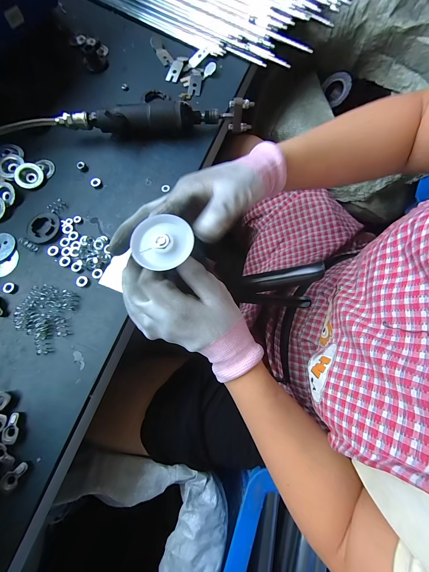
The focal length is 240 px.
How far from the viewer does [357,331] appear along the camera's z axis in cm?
20.6

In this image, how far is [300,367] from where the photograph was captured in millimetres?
308

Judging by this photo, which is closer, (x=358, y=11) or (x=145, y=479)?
(x=145, y=479)

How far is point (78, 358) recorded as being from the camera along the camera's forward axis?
0.280 metres

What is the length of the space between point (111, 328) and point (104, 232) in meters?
0.135

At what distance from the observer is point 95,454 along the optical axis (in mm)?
362

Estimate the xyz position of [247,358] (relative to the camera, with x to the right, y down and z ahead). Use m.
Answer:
(0.032, 0.070, 0.231)

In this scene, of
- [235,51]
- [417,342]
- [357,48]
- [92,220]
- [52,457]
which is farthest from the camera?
[357,48]

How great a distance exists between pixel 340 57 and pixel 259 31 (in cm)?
20.7

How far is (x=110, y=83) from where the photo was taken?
41.6 centimetres

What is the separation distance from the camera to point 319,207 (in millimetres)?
400

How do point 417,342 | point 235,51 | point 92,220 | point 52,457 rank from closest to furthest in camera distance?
point 417,342 → point 52,457 → point 92,220 → point 235,51

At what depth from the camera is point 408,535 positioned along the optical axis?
0.158 m

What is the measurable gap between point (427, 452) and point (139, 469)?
0.370 meters

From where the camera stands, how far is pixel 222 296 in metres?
0.224

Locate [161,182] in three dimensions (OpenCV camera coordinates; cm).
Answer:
(-7.9, -15.3, 35.1)

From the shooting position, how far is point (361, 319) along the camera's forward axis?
0.213 m

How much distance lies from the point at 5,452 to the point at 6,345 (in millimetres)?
114

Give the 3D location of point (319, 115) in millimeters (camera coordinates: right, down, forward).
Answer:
(208, -340, 472)

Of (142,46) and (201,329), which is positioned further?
(142,46)

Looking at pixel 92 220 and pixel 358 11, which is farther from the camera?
pixel 358 11

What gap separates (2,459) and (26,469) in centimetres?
2.8

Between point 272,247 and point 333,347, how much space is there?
0.240m
